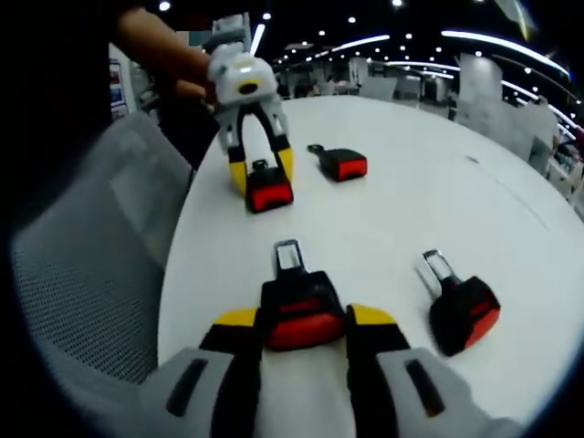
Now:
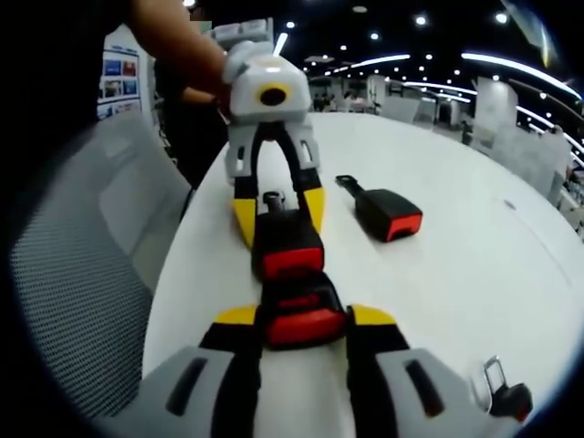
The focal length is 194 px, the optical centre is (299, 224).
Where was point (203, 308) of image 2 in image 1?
[212, 232]
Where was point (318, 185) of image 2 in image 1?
[288, 146]
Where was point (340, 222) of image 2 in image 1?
[308, 173]
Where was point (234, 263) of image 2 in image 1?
[233, 205]
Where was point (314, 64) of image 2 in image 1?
[294, 51]
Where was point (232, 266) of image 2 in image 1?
[231, 207]
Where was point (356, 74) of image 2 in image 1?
[337, 57]
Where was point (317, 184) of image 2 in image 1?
[286, 145]
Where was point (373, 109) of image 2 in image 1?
[357, 91]
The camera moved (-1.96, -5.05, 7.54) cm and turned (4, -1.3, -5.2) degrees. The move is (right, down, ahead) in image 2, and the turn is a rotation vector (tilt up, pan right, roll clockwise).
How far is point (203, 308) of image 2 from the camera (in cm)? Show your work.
Same point in image 1: (212, 232)
Lens distortion: too large to triangulate
Estimated depth ≈ 12.7 cm
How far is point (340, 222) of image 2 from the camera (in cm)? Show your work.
Same point in image 1: (308, 173)
Lens distortion: small
Corrected for the turn = (308, 173) rotated by (-4, 1.3, 5.2) degrees = (316, 188)
Shift in y = 188 - 222 = -34 px
Pixels from centre = 188 - 224 = -36 px
Depth = (focal length · move down - pixels from centre · move ahead) / shift = (194 · (-5.05) - (-36) · 7.54) / (-34) = (-979.7 - (-271.44)) / (-34) = -708.26 / (-34) = 20.8 cm
